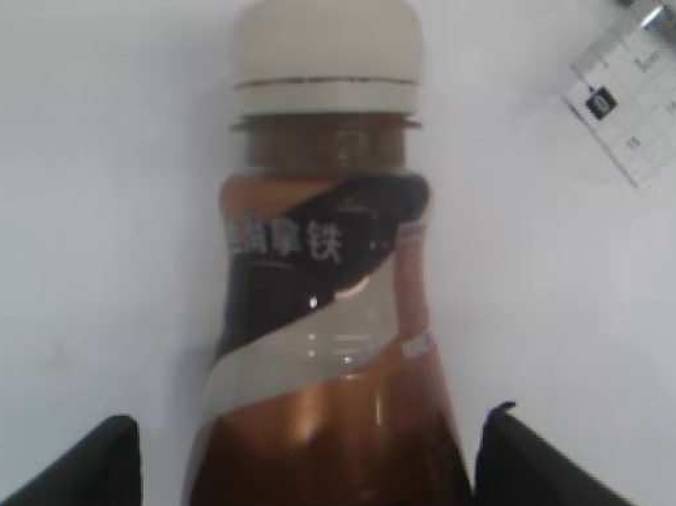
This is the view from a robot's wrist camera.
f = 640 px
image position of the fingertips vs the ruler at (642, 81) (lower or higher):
lower
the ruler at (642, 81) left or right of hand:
right
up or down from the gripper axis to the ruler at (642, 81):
up
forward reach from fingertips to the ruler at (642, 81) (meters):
0.04
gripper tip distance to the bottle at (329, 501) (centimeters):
2
